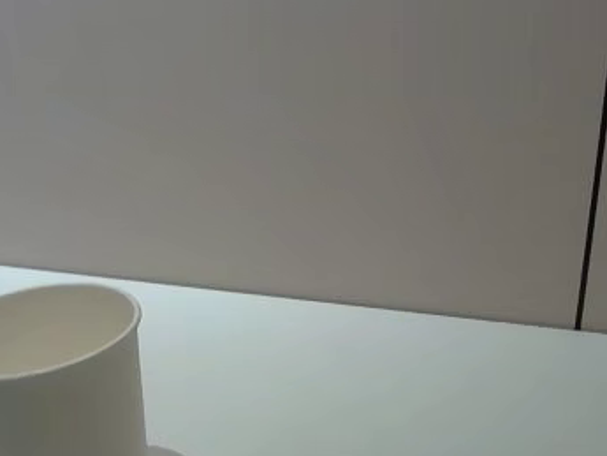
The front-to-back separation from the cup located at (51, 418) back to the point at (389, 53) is 7.4 inches.
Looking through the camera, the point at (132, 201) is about 23.4 inches away.
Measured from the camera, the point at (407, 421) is 16.4 inches away.
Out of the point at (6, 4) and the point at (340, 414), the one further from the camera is the point at (6, 4).
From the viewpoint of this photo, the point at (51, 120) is 23.2 inches away.
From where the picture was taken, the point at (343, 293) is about 22.1 inches away.
